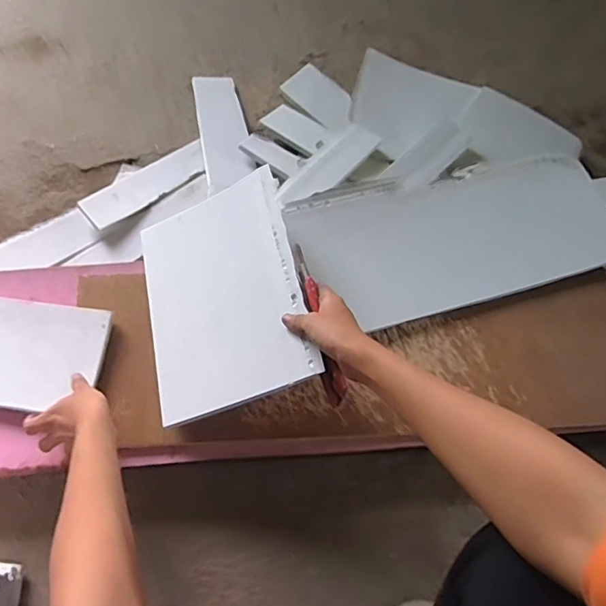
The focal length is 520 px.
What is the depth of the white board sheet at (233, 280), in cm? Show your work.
Edges: (193, 206), (243, 404)
Actual size ≈ 24.1 cm
Size in pixels = √((243 - 193)² + (404 - 206)²) = 204 px
Distance = focal length · actual size / size in pixels = 520 · 24.1 / 204 = 61.4 cm
